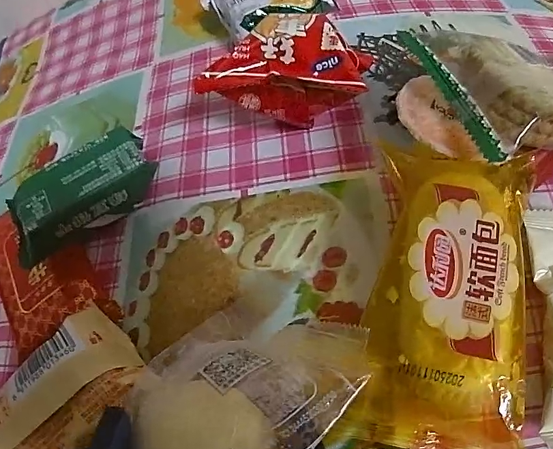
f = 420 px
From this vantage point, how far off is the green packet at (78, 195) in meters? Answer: 0.176 m
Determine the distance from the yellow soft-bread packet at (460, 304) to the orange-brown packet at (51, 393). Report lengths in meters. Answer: 0.138 m
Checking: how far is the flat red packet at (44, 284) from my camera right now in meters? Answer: 0.180 m
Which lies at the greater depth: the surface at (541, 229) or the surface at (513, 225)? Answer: the surface at (541, 229)
